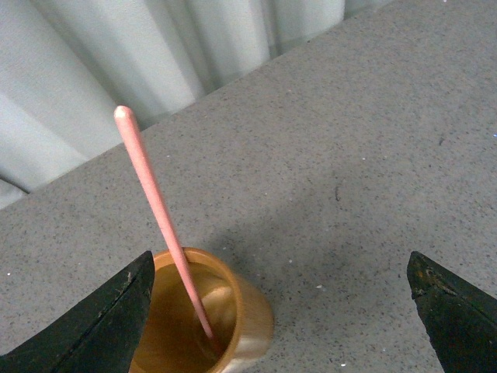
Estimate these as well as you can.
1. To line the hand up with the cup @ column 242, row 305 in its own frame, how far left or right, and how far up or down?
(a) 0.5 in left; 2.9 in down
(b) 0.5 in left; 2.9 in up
a
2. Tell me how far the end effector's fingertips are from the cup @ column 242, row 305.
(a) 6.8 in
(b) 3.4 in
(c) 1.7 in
b
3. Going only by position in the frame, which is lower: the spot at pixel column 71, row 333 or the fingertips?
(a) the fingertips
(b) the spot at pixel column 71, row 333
b
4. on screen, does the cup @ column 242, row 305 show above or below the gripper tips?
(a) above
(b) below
b
